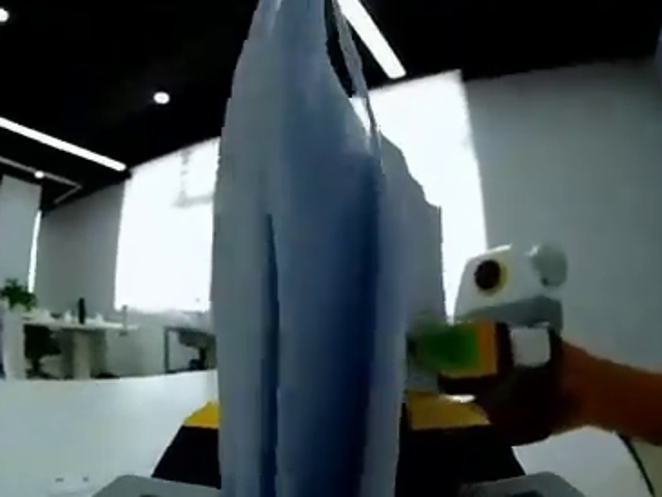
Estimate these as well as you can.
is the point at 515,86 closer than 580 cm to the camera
yes

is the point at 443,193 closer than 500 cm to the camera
yes

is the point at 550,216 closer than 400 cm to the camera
yes

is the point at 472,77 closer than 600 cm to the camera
yes

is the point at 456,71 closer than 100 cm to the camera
no

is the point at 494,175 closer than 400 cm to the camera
yes

